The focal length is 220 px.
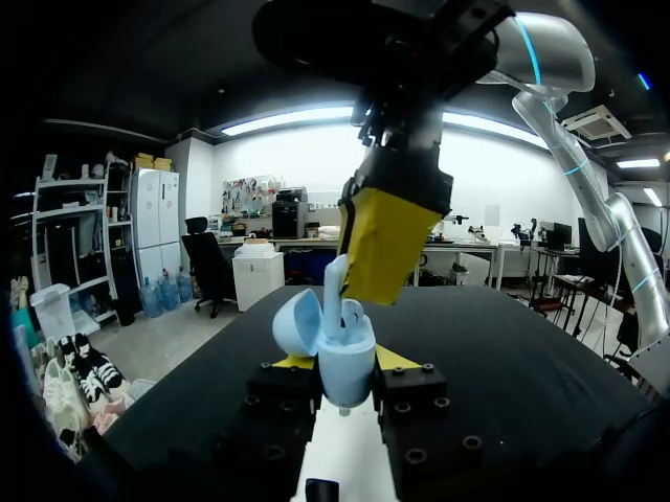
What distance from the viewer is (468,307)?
0.47 meters

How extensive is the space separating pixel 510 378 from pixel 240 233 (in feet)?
11.59

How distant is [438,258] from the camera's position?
291.3cm

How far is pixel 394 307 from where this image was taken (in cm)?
49.0

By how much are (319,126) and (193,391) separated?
11.452 ft

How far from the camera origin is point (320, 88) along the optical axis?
224.9 cm

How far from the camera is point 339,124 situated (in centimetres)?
282.3

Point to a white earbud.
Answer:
(335, 290)

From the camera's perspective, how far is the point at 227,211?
3178 mm

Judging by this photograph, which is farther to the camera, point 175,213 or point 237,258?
point 175,213

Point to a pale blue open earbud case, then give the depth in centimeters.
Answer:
(345, 368), 7.8 centimeters

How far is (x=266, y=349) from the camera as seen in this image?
12.42 inches

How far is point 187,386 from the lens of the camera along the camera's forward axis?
197 millimetres

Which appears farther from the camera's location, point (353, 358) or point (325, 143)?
point (325, 143)

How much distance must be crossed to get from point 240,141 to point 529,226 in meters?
4.71

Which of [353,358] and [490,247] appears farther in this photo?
[490,247]

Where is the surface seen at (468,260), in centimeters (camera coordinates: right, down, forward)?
(166.1, -3.4, 280.2)

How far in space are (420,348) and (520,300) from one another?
298.3 centimetres

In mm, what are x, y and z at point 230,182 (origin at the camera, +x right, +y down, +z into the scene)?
(-1987, -1345, 3107)
